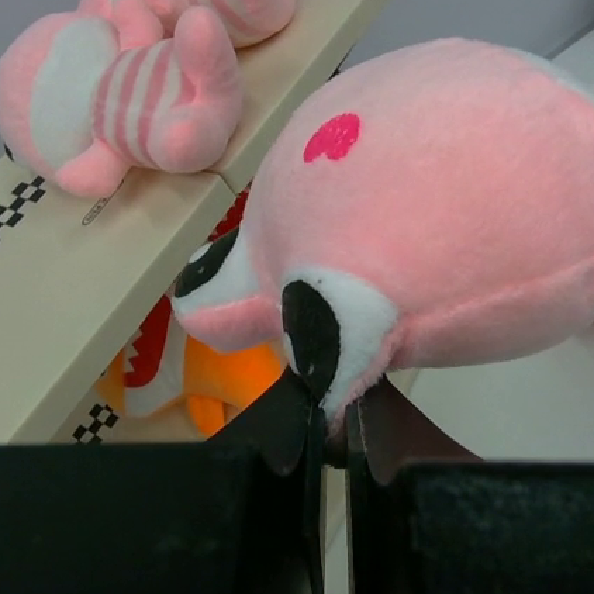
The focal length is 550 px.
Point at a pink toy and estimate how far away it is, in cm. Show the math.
Pixel: (92, 107)
Endpoints: (114, 23), (121, 179)
Size in the image = √((121 - 114)² + (179 - 23)²) = 156 px
Actual size ≈ 10.3 cm
Depth = focal length · actual size / size in the image = 550 · 10.3 / 156 = 36.3 cm
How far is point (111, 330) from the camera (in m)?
0.307
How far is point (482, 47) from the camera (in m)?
0.122
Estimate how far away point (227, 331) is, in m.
0.145
